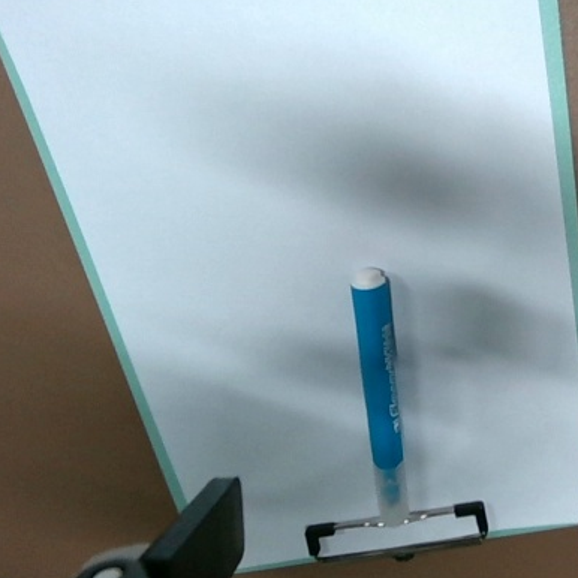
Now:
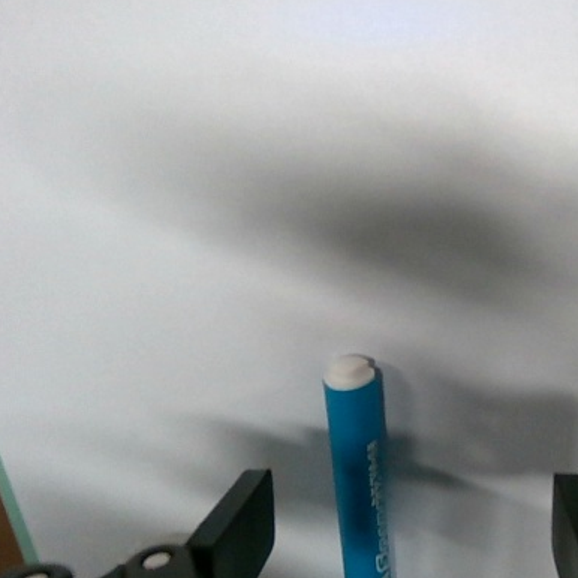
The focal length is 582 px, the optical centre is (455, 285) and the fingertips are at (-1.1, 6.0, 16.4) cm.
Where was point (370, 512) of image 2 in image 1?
[385, 375]
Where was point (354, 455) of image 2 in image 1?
[372, 336]
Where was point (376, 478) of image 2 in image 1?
[388, 350]
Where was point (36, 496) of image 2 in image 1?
[153, 376]
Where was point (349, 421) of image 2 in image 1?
[368, 313]
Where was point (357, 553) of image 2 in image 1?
[375, 404]
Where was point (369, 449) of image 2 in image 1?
[383, 330]
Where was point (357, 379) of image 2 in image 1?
[373, 282]
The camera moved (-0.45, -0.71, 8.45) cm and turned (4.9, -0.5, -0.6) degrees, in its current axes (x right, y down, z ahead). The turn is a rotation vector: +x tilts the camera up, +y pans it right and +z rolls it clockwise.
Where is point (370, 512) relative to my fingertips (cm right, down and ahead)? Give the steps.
In image 1: (385, 375)
Lens distortion: small
Corrected for the turn = (385, 375) rotated by (-4.9, 0.5, 0.6) degrees = (388, 426)
Disparity in y = 426 - 512 = -86 px
Pixels from centre = 426 - 285 = 141 px
Depth = (focal length · move down - pixels from centre · move ahead) / disparity = (582 · (-0.71) - 141 · 8.45) / (-86) = (-413.22 - 1191.45) / (-86) = -1604.67 / (-86) = 18.7 cm
Right of the camera = (x - centre x) · depth / focal length = (370 - 455) · 18.7 / 582 = -2.7 cm
Down from the camera = (y - centre y) · depth / focal length = (512 - 285) · 18.7 / 582 = 7.3 cm
Offset = (right, down, depth) - fingertips = (-2.7, 7.3, 18.7) - (-1.1, 6.0, 16.4) = (-1.6, 1.3, 2.3) cm
If I closed now, would that point be between the fingertips? no
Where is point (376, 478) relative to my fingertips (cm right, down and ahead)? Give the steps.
In image 1: (388, 350)
Lens distortion: small
Corrected for the turn = (388, 350) rotated by (-4.9, 0.5, 0.6) degrees = (391, 400)
Disparity in y = 400 - 478 = -78 px
Pixels from centre = 400 - 285 = 115 px
Depth = (focal length · move down - pixels from centre · move ahead) / disparity = (582 · (-0.71) - 115 · 8.45) / (-78) = (-413.22 - 971.75) / (-78) = -1384.97 / (-78) = 17.8 cm
Right of the camera = (x - centre x) · depth / focal length = (376 - 455) · 17.8 / 582 = -2.4 cm
Down from the camera = (y - centre y) · depth / focal length = (478 - 285) · 17.8 / 582 = 5.9 cm
Offset = (right, down, depth) - fingertips = (-2.4, 5.9, 17.8) - (-1.1, 6.0, 16.4) = (-1.3, -0.1, 1.4) cm
If I closed now, would that point be between the fingertips? maybe
